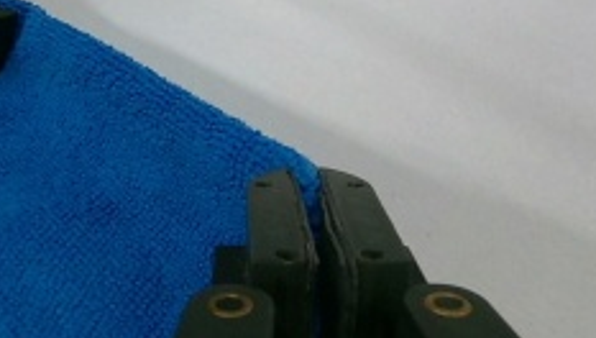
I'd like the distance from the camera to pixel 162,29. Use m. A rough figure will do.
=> Roughly 0.18 meters
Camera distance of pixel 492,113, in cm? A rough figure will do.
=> Roughly 14 centimeters
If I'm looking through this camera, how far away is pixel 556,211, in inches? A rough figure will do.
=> Roughly 5 inches
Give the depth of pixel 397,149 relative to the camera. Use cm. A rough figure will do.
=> Roughly 14 centimeters
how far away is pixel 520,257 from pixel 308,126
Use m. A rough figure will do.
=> Roughly 0.06 meters
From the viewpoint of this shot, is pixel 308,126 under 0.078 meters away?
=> No
